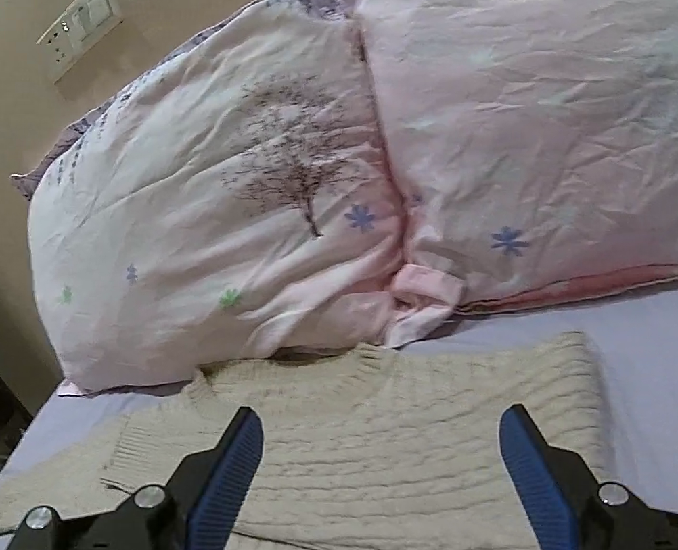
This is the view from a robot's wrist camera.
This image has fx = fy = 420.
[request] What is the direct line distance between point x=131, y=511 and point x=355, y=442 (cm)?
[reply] I'd say 22 cm.
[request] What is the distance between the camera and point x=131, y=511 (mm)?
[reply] About 66 mm.
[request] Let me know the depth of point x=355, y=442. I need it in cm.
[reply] 26 cm, roughly.
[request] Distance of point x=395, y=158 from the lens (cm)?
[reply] I'd estimate 33 cm.
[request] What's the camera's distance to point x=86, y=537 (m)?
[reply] The camera is 0.06 m from point x=86, y=537.
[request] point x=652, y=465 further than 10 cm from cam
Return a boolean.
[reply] true
